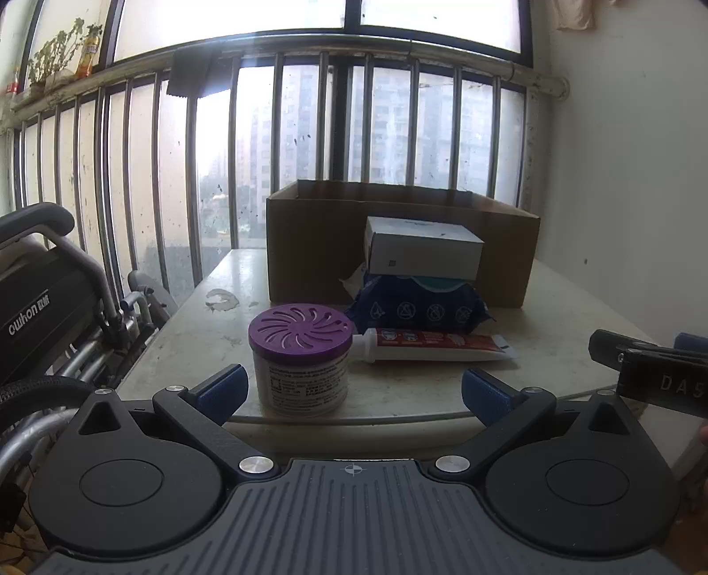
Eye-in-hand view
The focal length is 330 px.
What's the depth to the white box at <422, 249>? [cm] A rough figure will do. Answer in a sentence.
I'd say 25 cm.
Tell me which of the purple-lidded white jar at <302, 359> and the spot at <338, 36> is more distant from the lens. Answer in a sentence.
My answer is the spot at <338, 36>.
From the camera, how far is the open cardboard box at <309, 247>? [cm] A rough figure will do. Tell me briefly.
31 cm from the camera.
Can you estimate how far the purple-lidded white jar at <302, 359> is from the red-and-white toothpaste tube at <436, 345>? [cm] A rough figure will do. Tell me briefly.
About 11 cm apart.
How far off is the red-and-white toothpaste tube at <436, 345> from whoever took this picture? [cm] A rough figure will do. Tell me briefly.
Around 24 cm.
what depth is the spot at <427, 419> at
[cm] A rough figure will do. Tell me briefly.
Estimated at 20 cm.
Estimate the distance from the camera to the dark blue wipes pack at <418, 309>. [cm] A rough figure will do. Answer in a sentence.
The depth is 27 cm.
